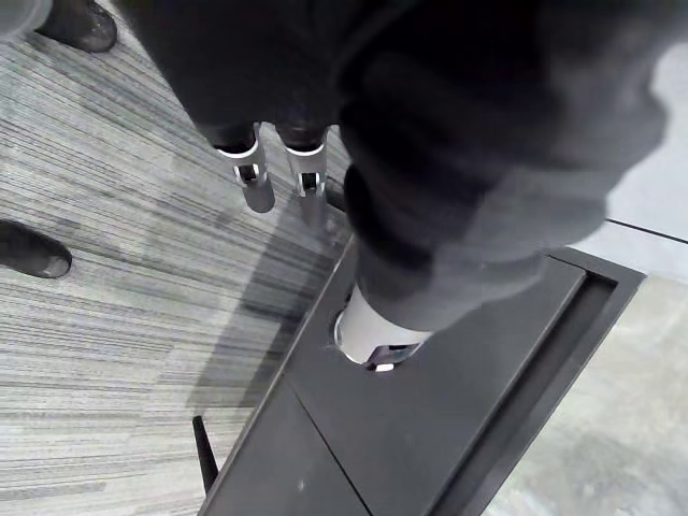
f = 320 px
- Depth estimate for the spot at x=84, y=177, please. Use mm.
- 499mm
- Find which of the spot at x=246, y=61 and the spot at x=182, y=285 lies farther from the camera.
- The spot at x=182, y=285
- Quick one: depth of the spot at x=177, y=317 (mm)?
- 677mm
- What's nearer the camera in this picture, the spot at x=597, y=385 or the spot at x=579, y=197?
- The spot at x=579, y=197
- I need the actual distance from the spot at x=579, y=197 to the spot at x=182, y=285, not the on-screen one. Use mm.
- 710mm
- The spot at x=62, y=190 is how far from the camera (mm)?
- 490mm
